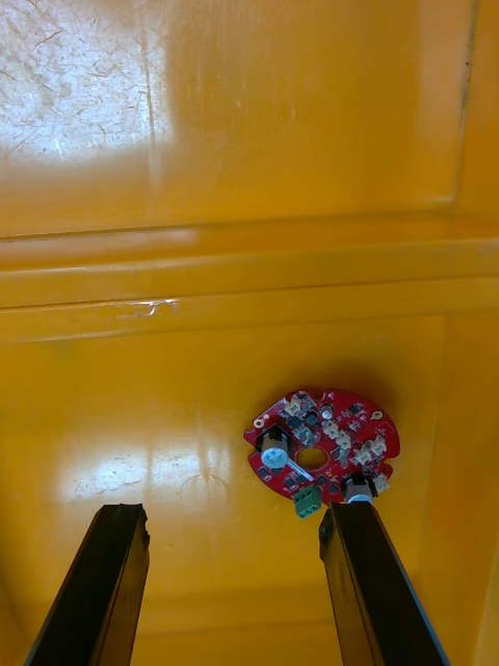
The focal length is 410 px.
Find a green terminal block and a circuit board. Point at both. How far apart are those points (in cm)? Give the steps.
Green terminal block: pixel (306, 503), depth: about 25.5 cm
Circuit board: pixel (345, 433), depth: about 24.1 cm
Difference across the image: about 5.2 cm
Depth difference = 25.5 - 24.1 = 1.4 cm
Straight-line distance = sqrt(difference across the image^2 + depth difference^2) = sqrt(5.2^2 + 1.4^2) = 5.4 cm
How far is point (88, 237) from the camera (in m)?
0.210
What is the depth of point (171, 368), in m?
0.238
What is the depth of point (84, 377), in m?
0.238
